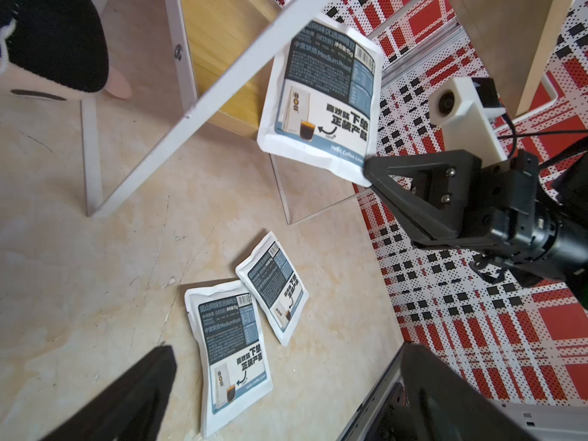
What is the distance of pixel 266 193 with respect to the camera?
0.423 metres

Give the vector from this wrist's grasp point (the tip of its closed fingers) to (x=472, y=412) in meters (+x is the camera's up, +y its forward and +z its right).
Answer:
(0.004, -0.032, 0.047)

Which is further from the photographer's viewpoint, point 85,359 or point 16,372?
point 85,359

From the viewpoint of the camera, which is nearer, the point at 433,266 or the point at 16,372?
the point at 16,372

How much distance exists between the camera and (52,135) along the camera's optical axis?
0.679 ft

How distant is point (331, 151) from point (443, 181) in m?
0.095

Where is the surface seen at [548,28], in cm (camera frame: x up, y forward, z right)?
(11.3, 15.8, 16.0)

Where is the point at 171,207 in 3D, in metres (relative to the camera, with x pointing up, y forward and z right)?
(0.013, 0.274, -0.138)

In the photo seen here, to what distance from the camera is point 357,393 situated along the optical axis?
0.435 metres

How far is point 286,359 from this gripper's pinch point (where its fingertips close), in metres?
0.267

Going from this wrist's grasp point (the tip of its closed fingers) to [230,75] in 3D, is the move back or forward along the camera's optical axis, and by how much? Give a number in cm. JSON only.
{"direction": "forward", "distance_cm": 2.0}

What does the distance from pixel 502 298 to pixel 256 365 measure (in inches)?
25.49

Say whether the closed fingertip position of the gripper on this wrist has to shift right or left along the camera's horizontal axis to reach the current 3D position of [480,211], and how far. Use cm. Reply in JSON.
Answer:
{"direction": "right", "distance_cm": 13.6}

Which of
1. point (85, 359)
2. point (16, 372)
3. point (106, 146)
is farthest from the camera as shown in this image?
point (106, 146)

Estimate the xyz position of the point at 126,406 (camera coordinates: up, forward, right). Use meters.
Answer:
(-0.051, 0.071, -0.049)

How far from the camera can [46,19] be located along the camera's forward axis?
0.495ft

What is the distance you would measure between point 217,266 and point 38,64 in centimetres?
21.7

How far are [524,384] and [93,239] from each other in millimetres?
879

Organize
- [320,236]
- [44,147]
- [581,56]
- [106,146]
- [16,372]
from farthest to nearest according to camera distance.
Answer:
[581,56] → [320,236] → [106,146] → [44,147] → [16,372]

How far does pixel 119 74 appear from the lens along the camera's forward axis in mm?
231

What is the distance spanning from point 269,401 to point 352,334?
24.0 centimetres

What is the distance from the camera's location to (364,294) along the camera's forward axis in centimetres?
58.5

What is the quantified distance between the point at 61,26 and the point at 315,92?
0.175m

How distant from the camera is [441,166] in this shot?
200mm

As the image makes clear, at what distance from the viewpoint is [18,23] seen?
141mm

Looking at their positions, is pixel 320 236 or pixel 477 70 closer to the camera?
pixel 320 236

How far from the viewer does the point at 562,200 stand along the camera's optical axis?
0.700 feet
